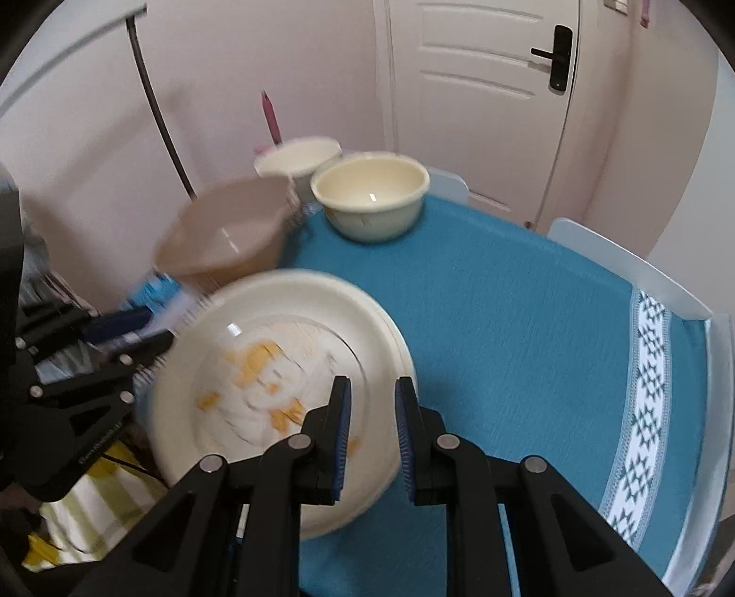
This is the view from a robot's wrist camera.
pixel (386, 536) depth estimate ... 0.136 metres
depth order pixel (591, 222) vs pixel (500, 467) - farther ... pixel (591, 222)
depth at pixel (305, 123) ... 0.893 metres
extra camera distance pixel (507, 360) compared to pixel (182, 366) ... 0.034 metres
camera range to pixel (506, 215) ... 1.217 metres
distance between pixel (500, 467) and pixel (182, 366) ... 0.202 metres
Euclidean pixel (507, 360)–pixel (386, 536) ... 0.158 metres
